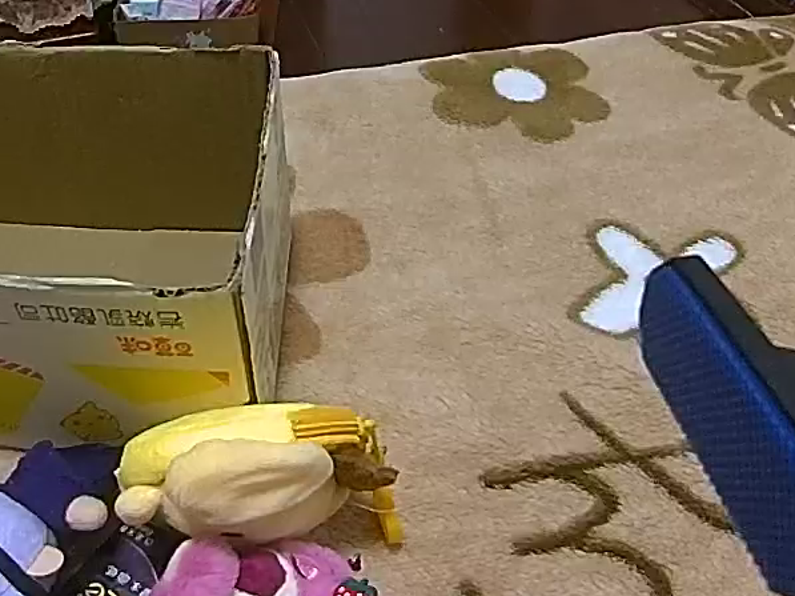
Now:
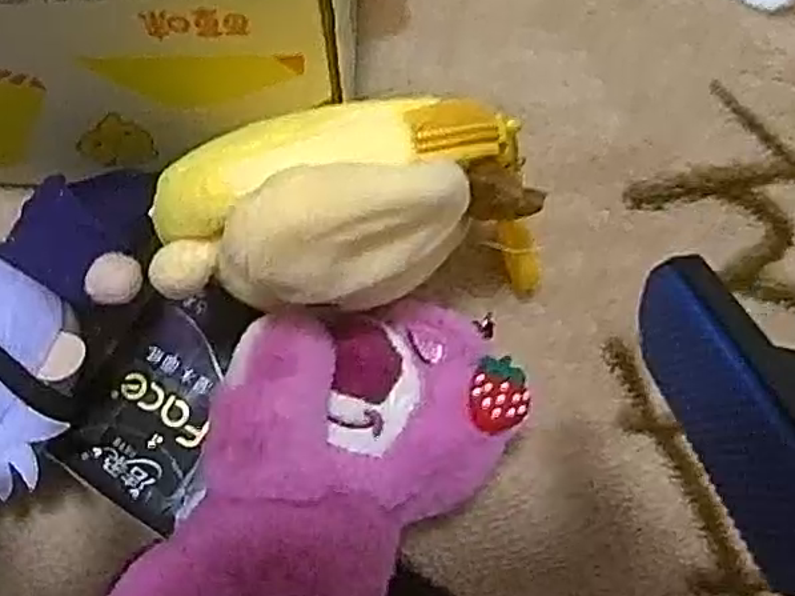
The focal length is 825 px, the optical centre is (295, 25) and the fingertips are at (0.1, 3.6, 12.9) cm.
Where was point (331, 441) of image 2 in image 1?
out of view
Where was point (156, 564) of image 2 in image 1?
out of view
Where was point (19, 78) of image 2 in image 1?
[25, 370]
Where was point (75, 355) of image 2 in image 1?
[55, 561]
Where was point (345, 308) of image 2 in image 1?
[248, 538]
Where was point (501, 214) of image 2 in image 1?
[365, 484]
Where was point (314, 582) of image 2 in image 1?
out of view
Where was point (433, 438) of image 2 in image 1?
out of view
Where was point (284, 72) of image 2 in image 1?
[215, 383]
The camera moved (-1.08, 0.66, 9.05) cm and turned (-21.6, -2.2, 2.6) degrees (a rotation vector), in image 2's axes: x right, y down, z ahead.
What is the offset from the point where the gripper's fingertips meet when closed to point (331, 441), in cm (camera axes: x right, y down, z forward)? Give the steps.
Same point in image 1: out of view, so can't triangulate
Estimated depth ≈ 14.8 cm
Right of the camera ≈ 0.7 cm
Down from the camera ≈ 8.2 cm
From the fingertips = (right, down, depth) - fingertips = (0.7, 8.2, 14.8) - (0.1, 3.6, 12.9) = (0.6, 4.6, 1.9) cm
Would closing now pinch that exact spot? no
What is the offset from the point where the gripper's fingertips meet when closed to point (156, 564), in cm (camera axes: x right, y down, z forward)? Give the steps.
Same point in image 1: out of view, so can't triangulate
Estimated depth ≈ 13.2 cm
Right of the camera ≈ -2.7 cm
Down from the camera ≈ 10.3 cm
From the fingertips = (right, down, depth) - fingertips = (-2.7, 10.3, 13.2) - (0.1, 3.6, 12.9) = (-2.8, 6.7, 0.3) cm
Would closing now pinch that exact spot? no
